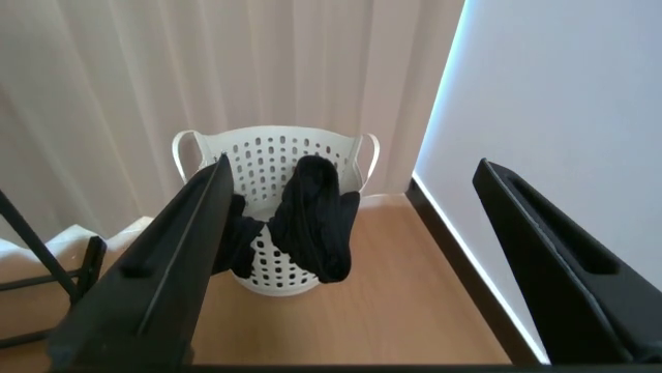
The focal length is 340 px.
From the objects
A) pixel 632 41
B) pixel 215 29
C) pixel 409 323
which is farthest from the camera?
pixel 409 323

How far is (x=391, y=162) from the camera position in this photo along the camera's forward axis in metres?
1.102

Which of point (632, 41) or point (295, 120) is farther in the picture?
point (295, 120)

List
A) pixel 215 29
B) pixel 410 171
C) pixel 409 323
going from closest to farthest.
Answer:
1. pixel 215 29
2. pixel 409 323
3. pixel 410 171

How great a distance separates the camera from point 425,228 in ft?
3.675

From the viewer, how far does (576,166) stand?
0.611 meters

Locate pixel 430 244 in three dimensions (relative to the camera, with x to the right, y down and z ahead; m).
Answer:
(0.329, 0.186, 1.078)

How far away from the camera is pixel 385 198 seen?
3.936 ft

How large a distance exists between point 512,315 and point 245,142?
81.1 centimetres

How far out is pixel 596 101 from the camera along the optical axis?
1.849ft

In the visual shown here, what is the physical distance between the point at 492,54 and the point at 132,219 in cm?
108.8

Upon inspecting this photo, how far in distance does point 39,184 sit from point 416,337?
1059 millimetres

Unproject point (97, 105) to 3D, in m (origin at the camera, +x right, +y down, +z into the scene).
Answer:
(-0.549, -0.192, 0.797)

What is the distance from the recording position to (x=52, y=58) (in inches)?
27.30

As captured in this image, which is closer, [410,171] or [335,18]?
[335,18]

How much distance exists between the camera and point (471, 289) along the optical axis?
0.937 metres

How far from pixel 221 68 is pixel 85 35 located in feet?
0.871

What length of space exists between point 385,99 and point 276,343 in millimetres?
691

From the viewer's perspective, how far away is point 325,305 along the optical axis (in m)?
0.897

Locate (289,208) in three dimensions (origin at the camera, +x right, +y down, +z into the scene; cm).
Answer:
(-7.7, 4.5, 66.6)

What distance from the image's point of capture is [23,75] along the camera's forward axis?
662mm

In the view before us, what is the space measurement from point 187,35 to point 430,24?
0.566 metres

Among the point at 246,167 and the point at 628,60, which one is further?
the point at 246,167
